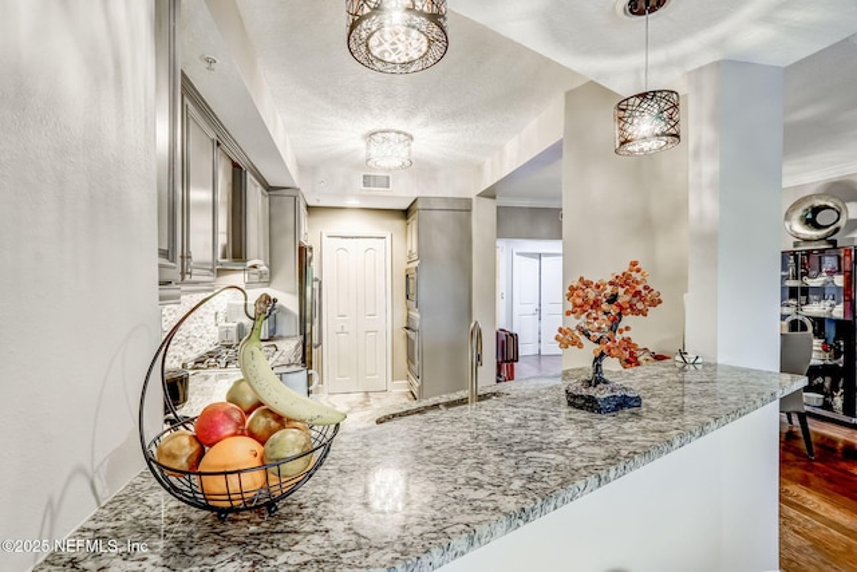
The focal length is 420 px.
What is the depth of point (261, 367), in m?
0.674
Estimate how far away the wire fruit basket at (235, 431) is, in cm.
59.0
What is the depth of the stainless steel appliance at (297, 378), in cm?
145.0
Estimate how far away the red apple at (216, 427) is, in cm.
64.2
